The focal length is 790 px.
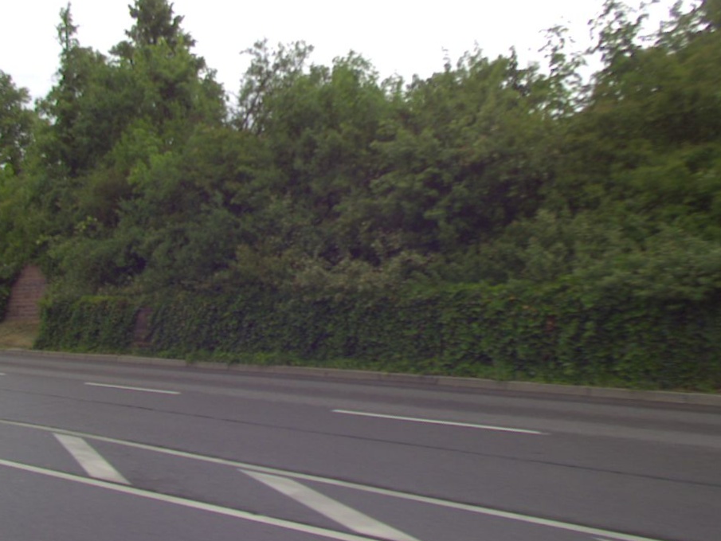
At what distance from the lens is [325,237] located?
689 inches

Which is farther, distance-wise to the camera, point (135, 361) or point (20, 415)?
point (135, 361)

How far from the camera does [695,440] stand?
337 inches

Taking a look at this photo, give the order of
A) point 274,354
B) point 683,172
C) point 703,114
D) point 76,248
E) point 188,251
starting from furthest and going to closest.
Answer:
point 76,248
point 188,251
point 274,354
point 703,114
point 683,172

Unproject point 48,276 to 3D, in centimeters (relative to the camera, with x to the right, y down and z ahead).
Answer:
(-1086, 19, 2663)

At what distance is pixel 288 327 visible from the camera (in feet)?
53.9

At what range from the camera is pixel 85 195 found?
25.8m

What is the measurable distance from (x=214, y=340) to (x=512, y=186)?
23.8ft

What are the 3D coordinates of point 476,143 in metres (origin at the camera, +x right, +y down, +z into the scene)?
(2.11, -2.29, 15.26)

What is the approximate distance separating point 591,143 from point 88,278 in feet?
51.5

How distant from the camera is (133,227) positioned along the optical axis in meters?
22.4

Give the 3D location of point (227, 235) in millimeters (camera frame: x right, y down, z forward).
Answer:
(-3257, -836, 19169)

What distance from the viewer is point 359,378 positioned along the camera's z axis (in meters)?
14.6

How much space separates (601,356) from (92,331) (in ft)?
44.6

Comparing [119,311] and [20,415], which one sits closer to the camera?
[20,415]

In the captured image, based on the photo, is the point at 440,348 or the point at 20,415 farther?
the point at 440,348

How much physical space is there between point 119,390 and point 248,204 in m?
6.35

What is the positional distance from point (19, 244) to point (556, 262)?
839 inches

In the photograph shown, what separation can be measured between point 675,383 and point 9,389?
11.1 meters

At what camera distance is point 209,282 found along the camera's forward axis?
62.9 feet

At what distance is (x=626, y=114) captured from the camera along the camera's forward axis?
46.7ft

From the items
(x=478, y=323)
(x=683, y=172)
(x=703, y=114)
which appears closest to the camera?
(x=683, y=172)

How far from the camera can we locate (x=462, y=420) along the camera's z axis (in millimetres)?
9952
